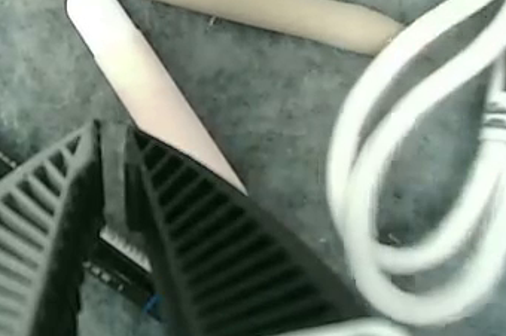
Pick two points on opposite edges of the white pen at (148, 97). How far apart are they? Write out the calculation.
Actual size ~ 1.3 cm
Endpoints: (128, 111), (173, 81)
Apparent size = sqrt((173 - 128)**2 + (111 - 81)**2) = 54 px
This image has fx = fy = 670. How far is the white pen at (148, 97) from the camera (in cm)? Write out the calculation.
Distance from the camera = focal length * actual size / apparent size = 670 * 1.3 / 54 = 16.1 cm
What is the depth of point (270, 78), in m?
0.176
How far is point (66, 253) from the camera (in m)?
0.101
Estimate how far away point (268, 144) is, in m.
0.174
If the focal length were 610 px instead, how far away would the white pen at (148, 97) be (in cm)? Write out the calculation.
Distance from the camera = focal length * actual size / apparent size = 610 * 1.3 / 54 = 14.7 cm
